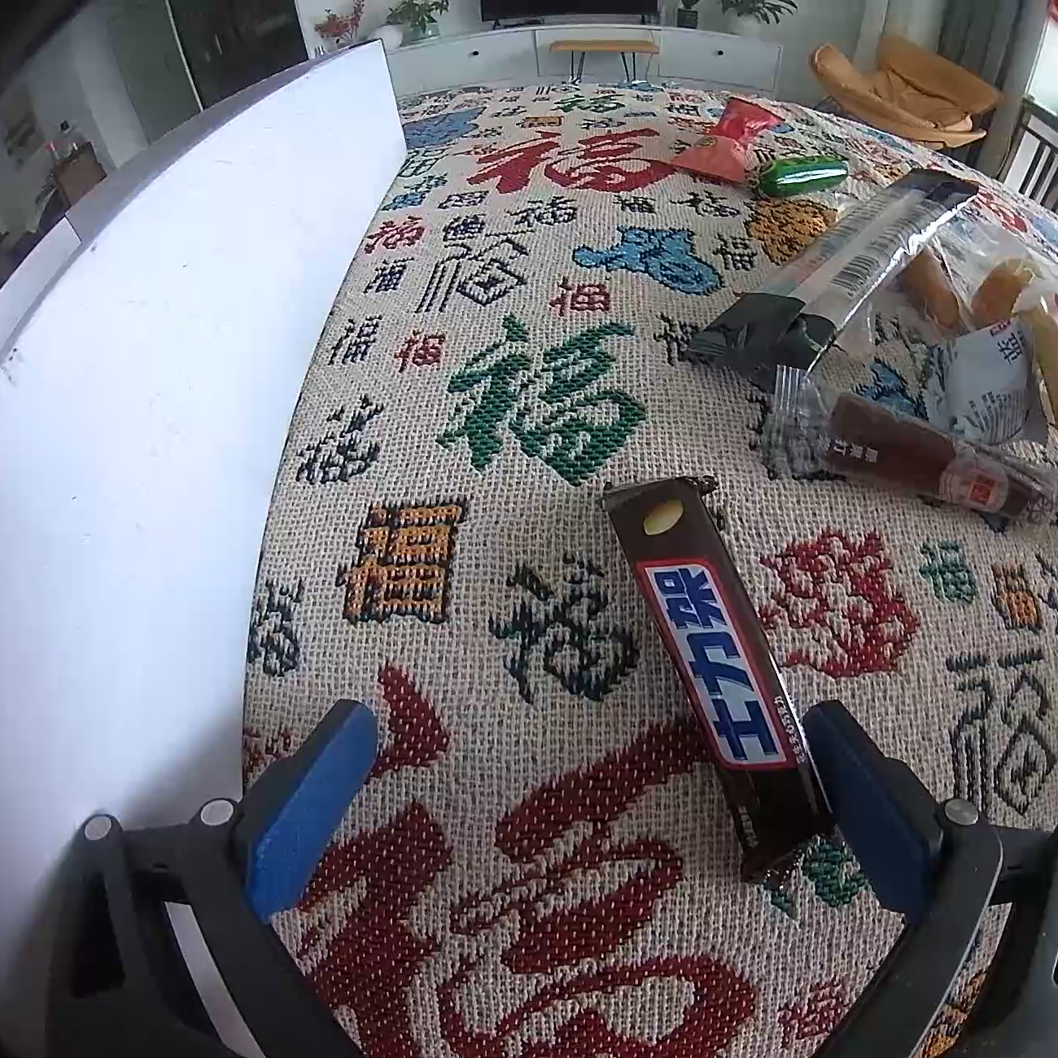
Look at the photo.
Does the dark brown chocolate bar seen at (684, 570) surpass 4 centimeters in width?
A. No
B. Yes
A

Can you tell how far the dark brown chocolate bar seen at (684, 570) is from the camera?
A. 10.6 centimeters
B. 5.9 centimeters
A

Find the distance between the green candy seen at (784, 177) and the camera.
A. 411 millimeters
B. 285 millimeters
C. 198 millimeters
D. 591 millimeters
C

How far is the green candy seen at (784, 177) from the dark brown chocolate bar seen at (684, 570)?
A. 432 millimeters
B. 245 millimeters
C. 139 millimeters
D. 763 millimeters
B

